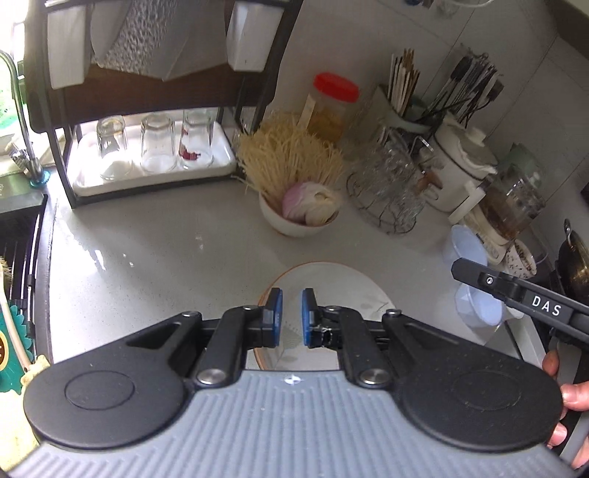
The camera sees the white bowl @ (294, 224) at a depth of 14in.
The depth of the plate @ (331, 290) is 14in.
The range from the camera to point (209, 146) is 17in.
The distance from the camera to the grey counter @ (147, 265) comes out to 13in.
distance from the rack @ (153, 184) to the grey counter @ (147, 265) is roughly 5in
From the viewpoint of this photo, point (91, 278) is 11in away.
The depth of the rack @ (153, 184) is 15in.
In camera coordinates, point (315, 66) has a depth of 19in.
